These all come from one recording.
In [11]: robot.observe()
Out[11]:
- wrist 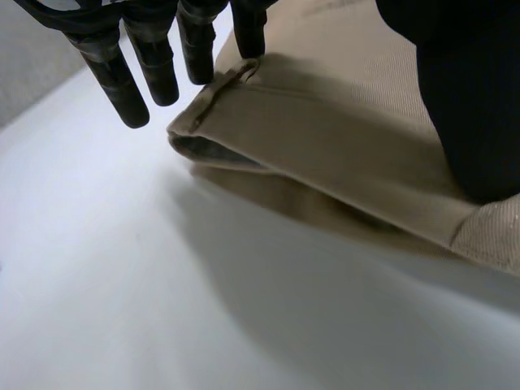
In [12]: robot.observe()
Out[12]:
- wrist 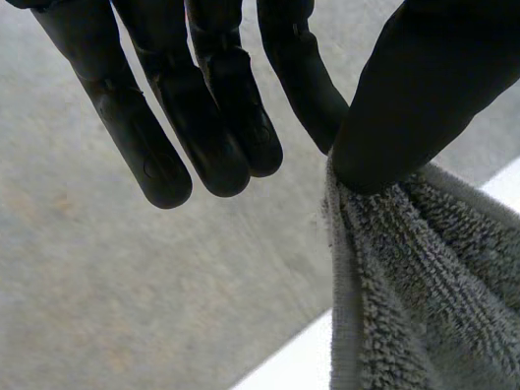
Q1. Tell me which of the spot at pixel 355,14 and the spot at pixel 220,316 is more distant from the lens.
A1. spot at pixel 355,14

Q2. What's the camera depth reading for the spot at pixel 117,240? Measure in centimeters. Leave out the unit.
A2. 63.4

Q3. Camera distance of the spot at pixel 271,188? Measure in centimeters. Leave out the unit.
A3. 71.8

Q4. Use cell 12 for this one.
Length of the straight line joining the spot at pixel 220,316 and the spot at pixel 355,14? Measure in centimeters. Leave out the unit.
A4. 66.6

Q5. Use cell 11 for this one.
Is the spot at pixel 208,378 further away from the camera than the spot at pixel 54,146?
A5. no

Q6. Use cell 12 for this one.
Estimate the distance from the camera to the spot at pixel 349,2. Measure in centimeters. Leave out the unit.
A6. 81.0

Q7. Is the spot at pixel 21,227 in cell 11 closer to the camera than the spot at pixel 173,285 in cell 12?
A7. yes

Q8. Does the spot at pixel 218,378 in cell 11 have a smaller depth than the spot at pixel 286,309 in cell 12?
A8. yes

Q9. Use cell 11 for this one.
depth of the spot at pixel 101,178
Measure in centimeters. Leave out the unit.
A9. 27.3

